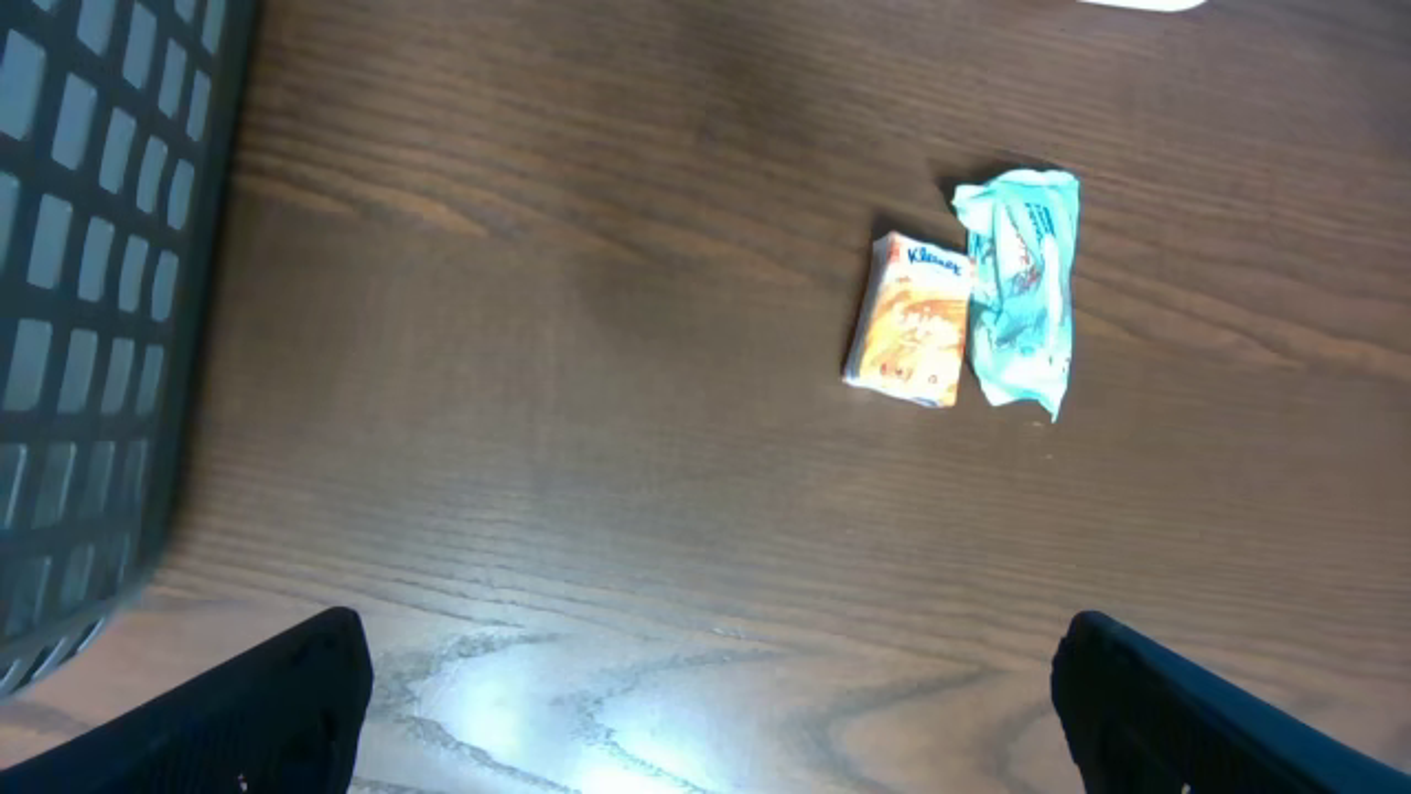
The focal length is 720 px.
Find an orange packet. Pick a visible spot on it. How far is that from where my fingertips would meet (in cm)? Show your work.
Where the fingertips would meet: pixel (704, 651), depth ≈ 9.5 cm
Orange packet: pixel (909, 340), depth ≈ 33.3 cm
Ahead = object depth - fingertip depth = 33.3 - 9.5 = 23.8 cm
Right of the fingertips ≈ 9.3 cm
Down from the fingertips ≈ -6.0 cm
Total distance = sqrt(ahead^2 + right^2 + down^2) = sqrt(23.8^2 + 9.3^2 + (-6.0)^2) = 26.2 cm
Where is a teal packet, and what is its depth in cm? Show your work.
Pixel: (1017, 210)
Edges: (1017, 170), (1017, 400)
Size in pixels = 400 - 170 = 230 px
True size ≈ 11.2 cm
Depth = focal length * true size / size in pixels = 720 * 11.2 / 230 = 35.1 cm
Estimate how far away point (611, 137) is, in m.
0.352
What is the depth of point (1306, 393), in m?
0.398
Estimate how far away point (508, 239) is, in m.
0.343
